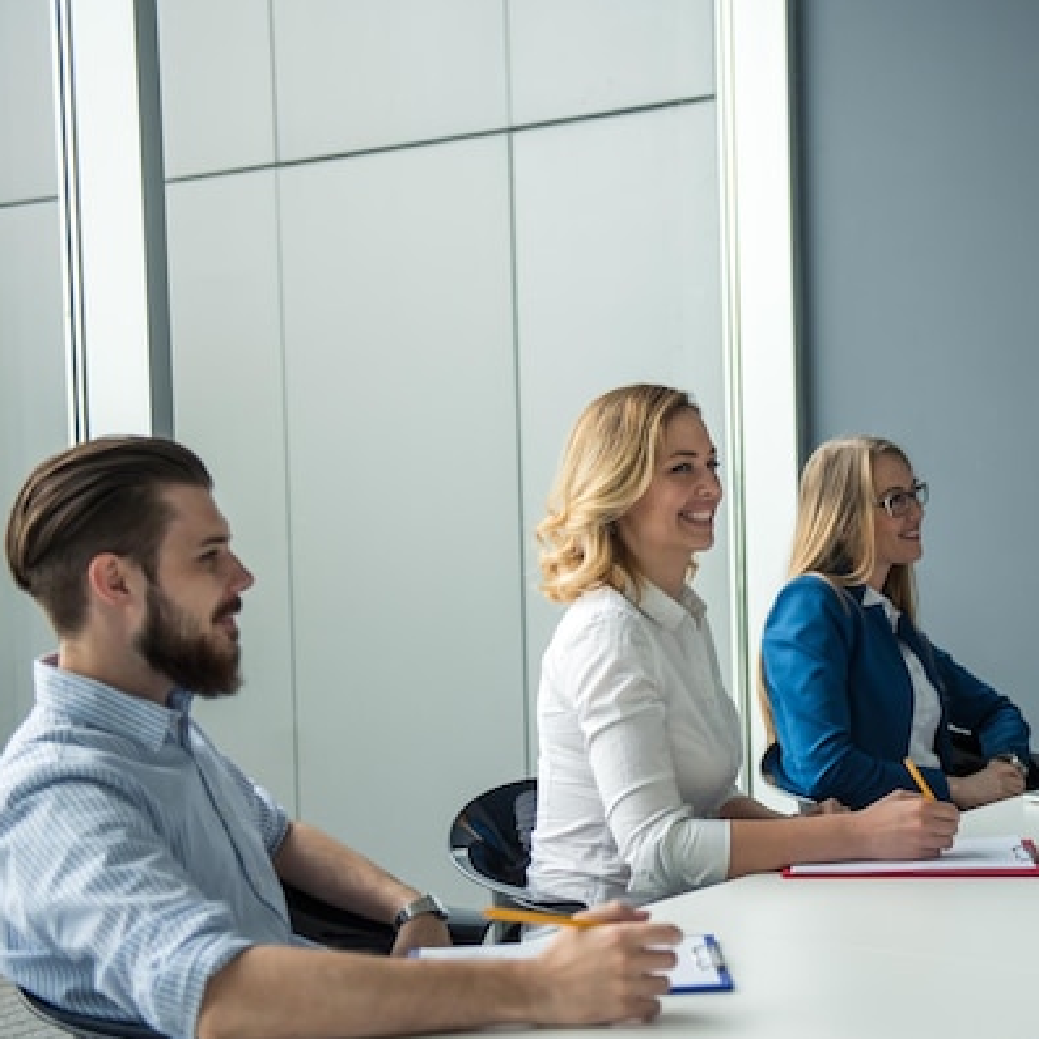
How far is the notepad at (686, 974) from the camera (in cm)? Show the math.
Edges: (420, 958), (726, 958)
Physical span ≈ 30.4 cm
Apparent span = 726 − 420 = 306 px
Focal length ≈ 1800 px
Depth = focal length × physical span ÷ apparent span = 1800 × 30.4 ÷ 306 = 178.8 cm
